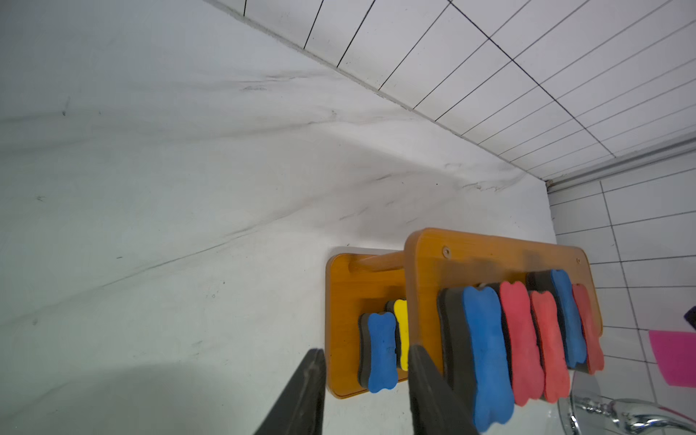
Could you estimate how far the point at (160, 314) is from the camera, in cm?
19

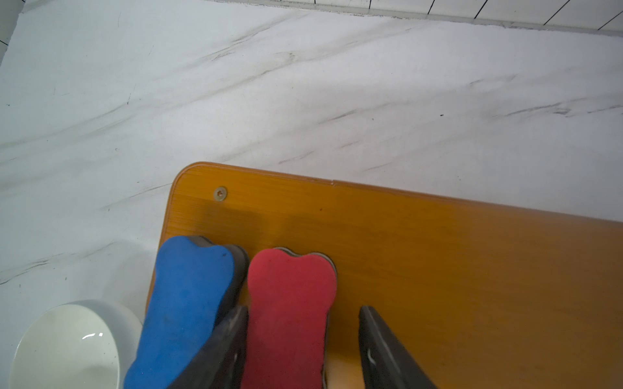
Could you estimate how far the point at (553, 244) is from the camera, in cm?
10

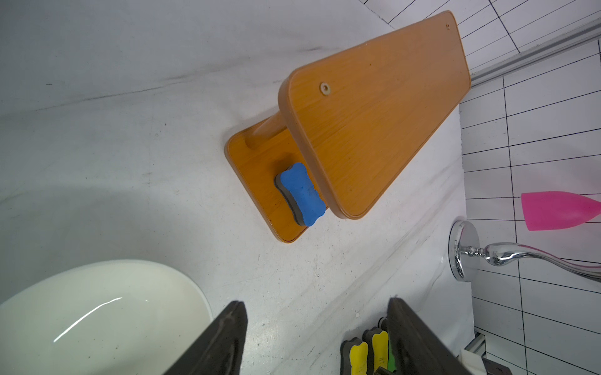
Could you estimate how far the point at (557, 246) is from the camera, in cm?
51

